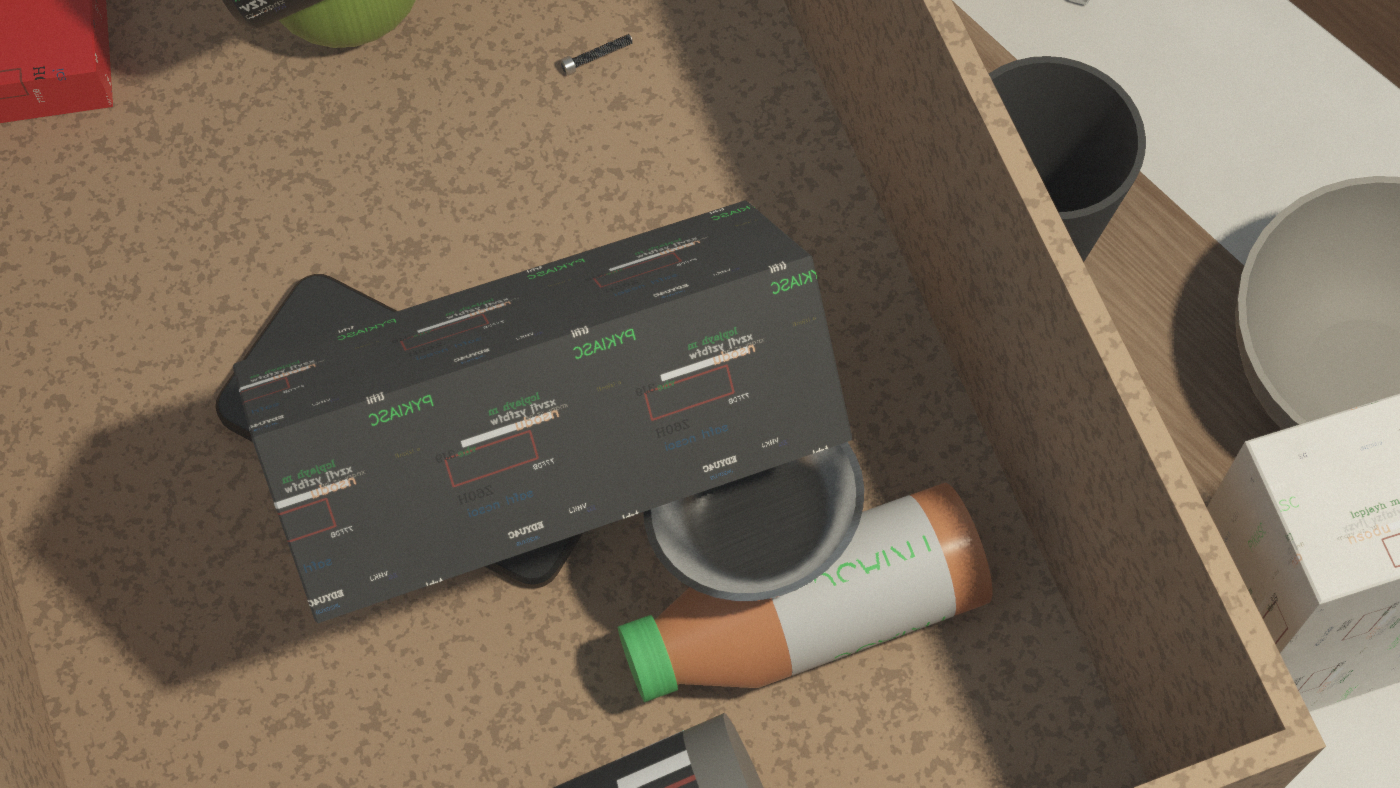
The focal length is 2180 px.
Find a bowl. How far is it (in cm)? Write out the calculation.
Location: (762, 527)
Edge pixels: (667, 569), (863, 501)
Span in pixels = sqrt((863 - 667)^2 + (569 - 501)^2) = 207 px
True span ≈ 7.5 cm
Depth = focal length * true span / span in pixels = 2180 * 7.5 / 207 = 79.0 cm
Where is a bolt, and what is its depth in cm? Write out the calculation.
Location: (594, 54)
Edge pixels: (562, 68), (629, 34)
Span in pixels = sqrt((629 - 562)^2 + (68 - 34)^2) = 75 px
True span ≈ 3.3 cm
Depth = focal length * true span / span in pixels = 2180 * 3.3 / 75 = 95.9 cm
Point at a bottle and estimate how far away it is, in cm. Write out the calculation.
Location: (828, 617)
Edge pixels: (629, 666), (979, 537)
Span in pixels = sqrt((979 - 629)^2 + (666 - 537)^2) = 373 px
True span ≈ 13.8 cm
Depth = focal length * true span / span in pixels = 2180 * 13.8 / 373 = 80.7 cm
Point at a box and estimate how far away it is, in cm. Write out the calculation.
Location: (542, 405)
Edge pixels: (271, 494), (823, 310)
Span in pixels = sqrt((823 - 271)^2 + (494 - 310)^2) = 582 px
True span ≈ 19.6 cm
Depth = focal length * true span / span in pixels = 2180 * 19.6 / 582 = 73.4 cm
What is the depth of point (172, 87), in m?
0.949
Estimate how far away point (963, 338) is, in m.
0.865
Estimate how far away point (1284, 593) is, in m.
0.701
